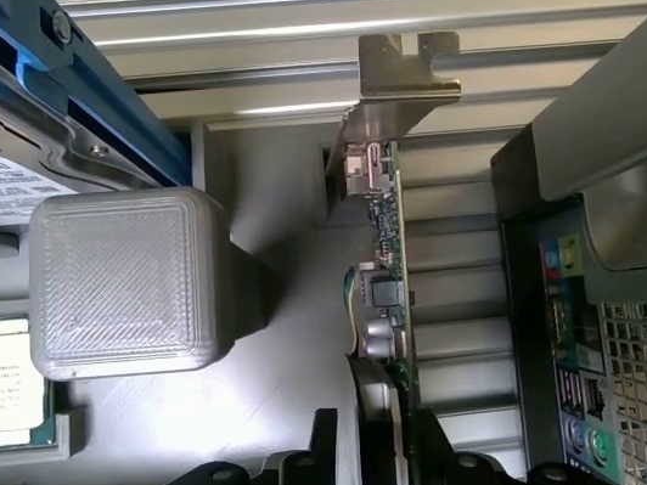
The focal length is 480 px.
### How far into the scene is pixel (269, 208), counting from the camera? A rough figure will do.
21 centimetres.

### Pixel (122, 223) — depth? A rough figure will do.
7 centimetres.

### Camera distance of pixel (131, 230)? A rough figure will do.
7 centimetres.

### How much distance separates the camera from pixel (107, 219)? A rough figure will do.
7 centimetres.

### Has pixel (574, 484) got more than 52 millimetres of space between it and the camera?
Yes.

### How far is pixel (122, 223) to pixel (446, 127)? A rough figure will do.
18 centimetres.

